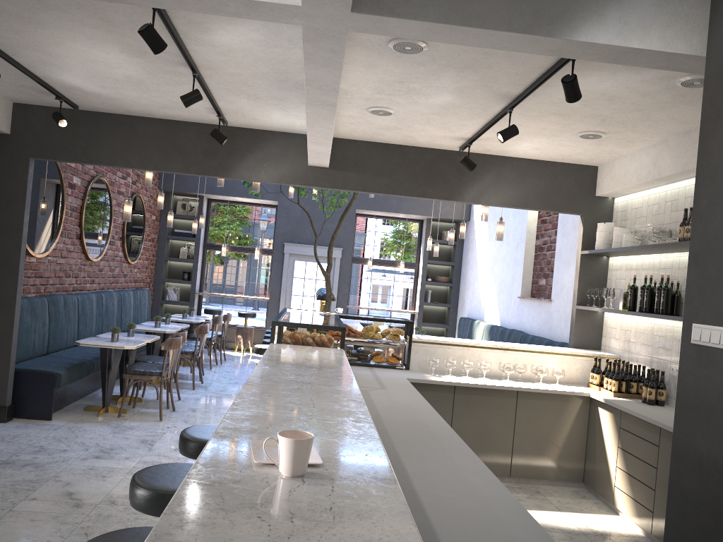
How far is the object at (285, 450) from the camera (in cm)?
161.4
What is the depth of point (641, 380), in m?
5.282
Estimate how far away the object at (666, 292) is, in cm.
497.5
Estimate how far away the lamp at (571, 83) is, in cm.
343.3
